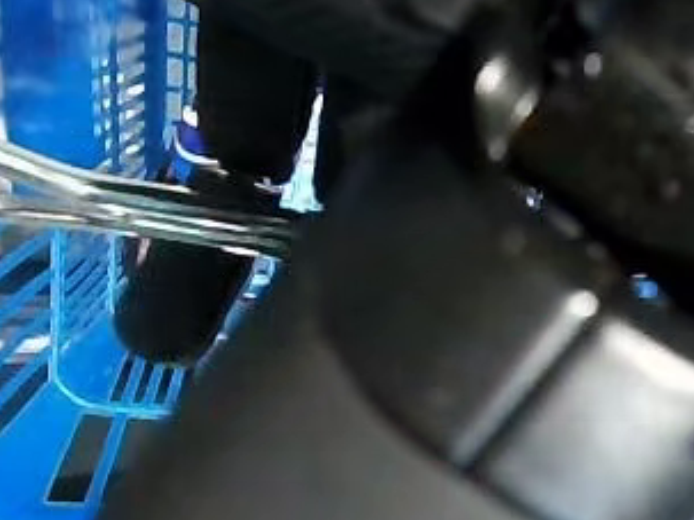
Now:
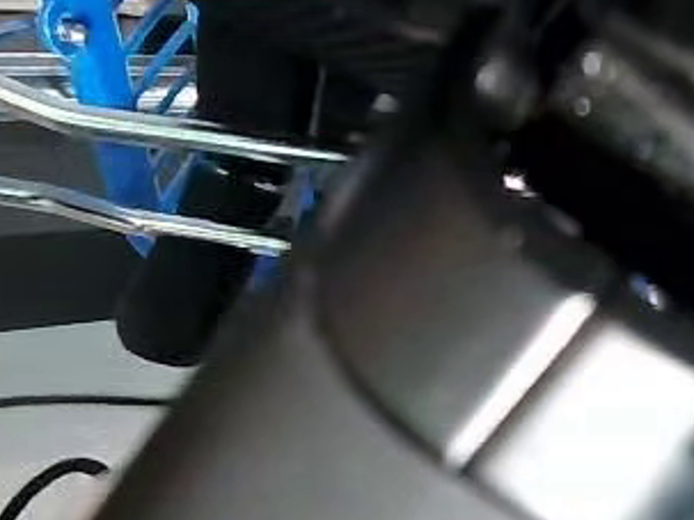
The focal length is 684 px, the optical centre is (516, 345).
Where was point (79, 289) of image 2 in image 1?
out of view
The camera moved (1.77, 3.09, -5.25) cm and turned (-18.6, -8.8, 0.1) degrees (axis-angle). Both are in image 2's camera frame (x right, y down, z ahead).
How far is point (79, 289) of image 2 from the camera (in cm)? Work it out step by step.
Match in image 1: out of view, so can't triangulate
Depth ≈ 73.0 cm
